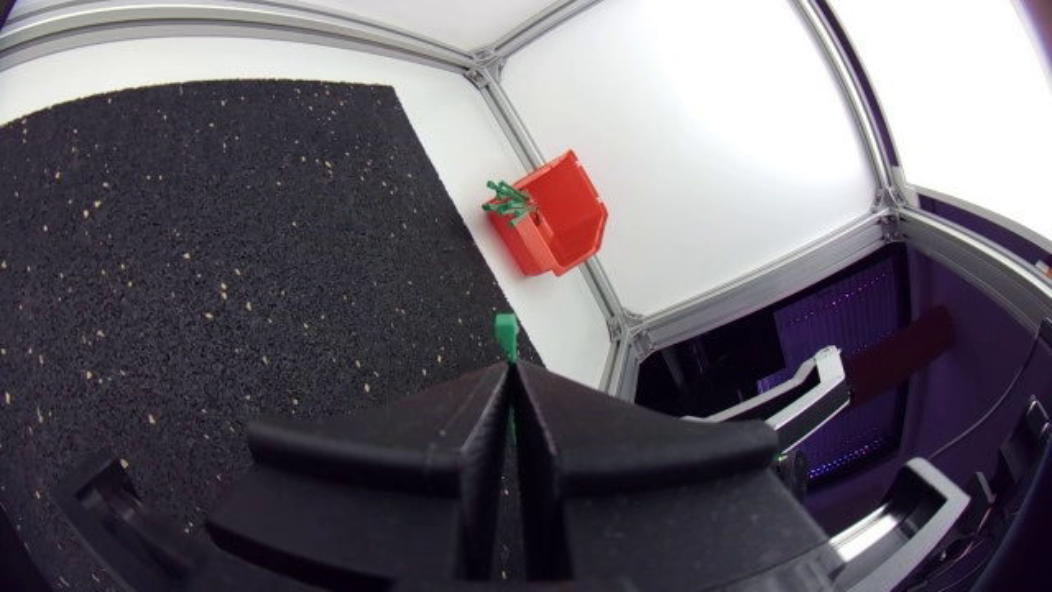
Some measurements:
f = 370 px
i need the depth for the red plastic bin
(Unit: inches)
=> 28.0 inches
